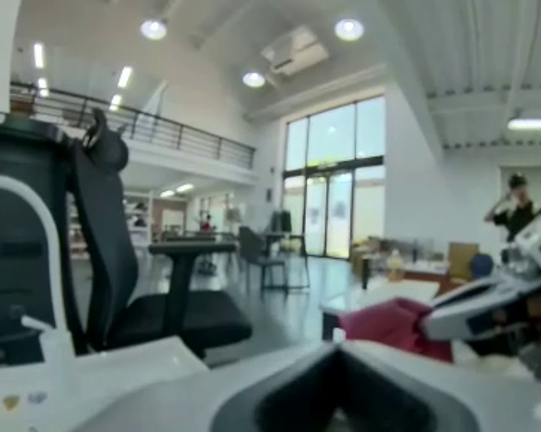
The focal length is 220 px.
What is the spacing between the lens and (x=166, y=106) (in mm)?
5557

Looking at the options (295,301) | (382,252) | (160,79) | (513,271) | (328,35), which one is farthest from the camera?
(160,79)

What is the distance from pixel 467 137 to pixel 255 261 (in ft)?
13.332

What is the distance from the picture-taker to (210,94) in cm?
619.6

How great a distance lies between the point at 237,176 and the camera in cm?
682.0

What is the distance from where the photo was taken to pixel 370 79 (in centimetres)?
466.1

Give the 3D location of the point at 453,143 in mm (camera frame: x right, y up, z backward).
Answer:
(3307, 1475, -3225)

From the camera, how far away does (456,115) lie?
2.426 meters

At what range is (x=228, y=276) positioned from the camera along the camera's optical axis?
3545 millimetres

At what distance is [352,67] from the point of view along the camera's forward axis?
15.215 ft

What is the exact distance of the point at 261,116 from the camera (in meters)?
7.008

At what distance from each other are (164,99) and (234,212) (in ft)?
11.544

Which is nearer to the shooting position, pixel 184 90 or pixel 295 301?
pixel 295 301

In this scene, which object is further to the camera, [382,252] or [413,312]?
[382,252]

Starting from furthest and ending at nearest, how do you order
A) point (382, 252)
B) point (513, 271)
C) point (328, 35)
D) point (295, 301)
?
point (328, 35) > point (382, 252) > point (295, 301) > point (513, 271)

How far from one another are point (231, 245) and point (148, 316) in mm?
449

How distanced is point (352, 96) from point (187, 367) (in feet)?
20.391

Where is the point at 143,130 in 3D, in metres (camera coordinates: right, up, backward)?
(-3.158, 2.085, -5.392)

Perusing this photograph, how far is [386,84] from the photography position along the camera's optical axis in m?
4.393

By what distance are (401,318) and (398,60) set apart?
2.281 metres

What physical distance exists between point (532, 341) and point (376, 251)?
416.4cm

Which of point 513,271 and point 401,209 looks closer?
point 513,271

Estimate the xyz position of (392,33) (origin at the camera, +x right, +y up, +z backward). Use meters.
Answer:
(0.833, 1.460, -1.327)
